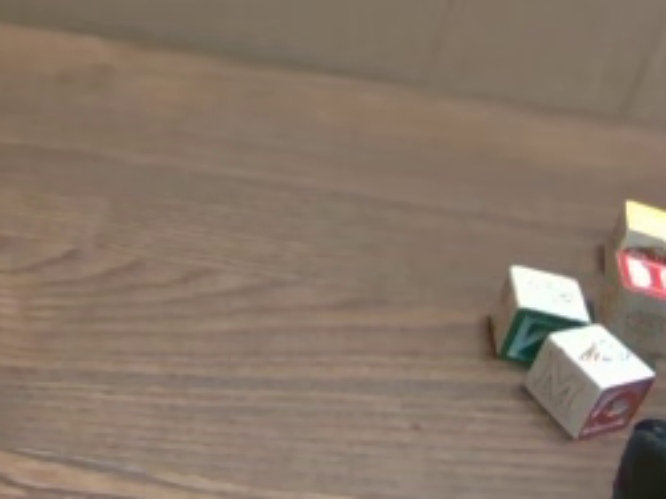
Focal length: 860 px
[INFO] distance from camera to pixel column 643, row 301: 426 mm
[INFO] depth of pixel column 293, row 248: 435 mm
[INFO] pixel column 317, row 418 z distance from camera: 347 mm
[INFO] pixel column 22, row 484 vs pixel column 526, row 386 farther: Pixel column 526, row 386
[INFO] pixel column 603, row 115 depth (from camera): 667 mm
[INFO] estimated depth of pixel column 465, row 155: 568 mm
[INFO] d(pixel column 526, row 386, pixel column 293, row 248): 121 mm
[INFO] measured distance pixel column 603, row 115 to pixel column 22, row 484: 515 mm
